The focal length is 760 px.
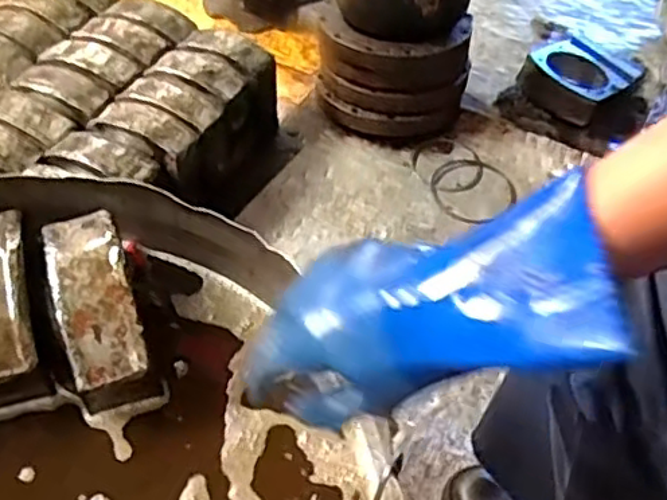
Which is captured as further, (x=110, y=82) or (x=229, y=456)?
(x=110, y=82)

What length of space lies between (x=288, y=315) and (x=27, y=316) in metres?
0.258

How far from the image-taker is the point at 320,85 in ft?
4.394

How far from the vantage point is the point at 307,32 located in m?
1.566

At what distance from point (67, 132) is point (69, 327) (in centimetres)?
59.6

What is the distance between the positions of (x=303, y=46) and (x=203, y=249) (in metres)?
0.944

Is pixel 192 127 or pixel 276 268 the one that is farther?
pixel 192 127

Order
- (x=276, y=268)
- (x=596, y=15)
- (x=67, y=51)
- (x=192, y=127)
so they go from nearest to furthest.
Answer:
1. (x=276, y=268)
2. (x=192, y=127)
3. (x=67, y=51)
4. (x=596, y=15)

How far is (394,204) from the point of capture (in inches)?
48.00

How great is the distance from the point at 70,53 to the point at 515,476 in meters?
0.942

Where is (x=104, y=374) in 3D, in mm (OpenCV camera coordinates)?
(-173, 94, 573)

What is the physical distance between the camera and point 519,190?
1.248m

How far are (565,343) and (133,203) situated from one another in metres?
0.443

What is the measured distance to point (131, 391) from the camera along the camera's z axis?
2.031 ft

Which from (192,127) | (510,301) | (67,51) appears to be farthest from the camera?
(67,51)

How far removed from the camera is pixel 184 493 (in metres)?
0.567

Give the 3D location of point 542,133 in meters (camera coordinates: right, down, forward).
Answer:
(0.364, -0.202, 1.330)

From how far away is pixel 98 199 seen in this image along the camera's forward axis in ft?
2.246

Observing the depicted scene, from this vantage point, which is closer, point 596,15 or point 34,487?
point 34,487

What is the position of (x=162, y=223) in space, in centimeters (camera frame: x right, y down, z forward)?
(-15.5, -2.4, 69.1)

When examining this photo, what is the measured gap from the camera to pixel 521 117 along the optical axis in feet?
4.471

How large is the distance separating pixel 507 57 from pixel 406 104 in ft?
1.277

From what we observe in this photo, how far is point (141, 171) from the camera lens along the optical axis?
3.428ft
